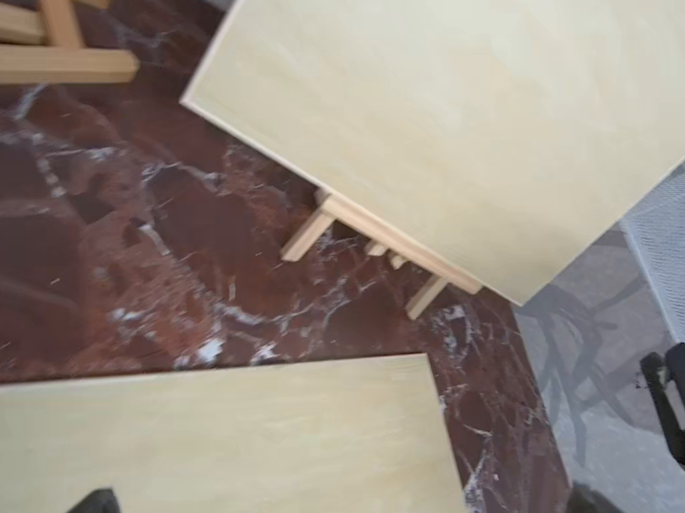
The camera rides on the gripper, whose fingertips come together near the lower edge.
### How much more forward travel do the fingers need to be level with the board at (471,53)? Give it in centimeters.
That'd be 30.5 centimeters.

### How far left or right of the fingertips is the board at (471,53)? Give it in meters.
About 0.101 meters right, I think.

